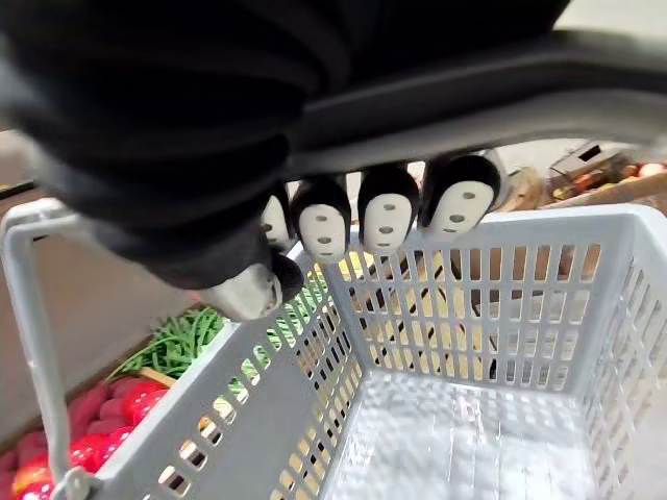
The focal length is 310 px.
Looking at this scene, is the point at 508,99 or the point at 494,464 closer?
the point at 508,99

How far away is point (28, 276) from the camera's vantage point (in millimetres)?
132

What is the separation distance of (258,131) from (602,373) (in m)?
0.31

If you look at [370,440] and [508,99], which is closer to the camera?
[508,99]

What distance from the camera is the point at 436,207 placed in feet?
0.29

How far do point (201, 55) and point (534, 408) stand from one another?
1.225ft

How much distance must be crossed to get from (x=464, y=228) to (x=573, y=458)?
289 mm

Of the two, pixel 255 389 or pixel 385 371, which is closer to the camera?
pixel 255 389

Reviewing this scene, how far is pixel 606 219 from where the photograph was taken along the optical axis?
8.30 inches

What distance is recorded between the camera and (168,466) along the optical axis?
166 millimetres

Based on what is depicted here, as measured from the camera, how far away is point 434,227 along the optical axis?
0.10 meters

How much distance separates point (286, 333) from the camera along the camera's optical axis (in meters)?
0.29

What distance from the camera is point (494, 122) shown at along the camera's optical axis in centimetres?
6.3

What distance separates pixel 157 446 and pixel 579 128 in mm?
208

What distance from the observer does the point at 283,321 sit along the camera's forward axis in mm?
280

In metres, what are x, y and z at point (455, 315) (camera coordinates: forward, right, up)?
(0.292, 0.121, -0.049)

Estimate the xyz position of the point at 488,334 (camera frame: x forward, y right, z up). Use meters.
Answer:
(0.288, 0.150, -0.067)
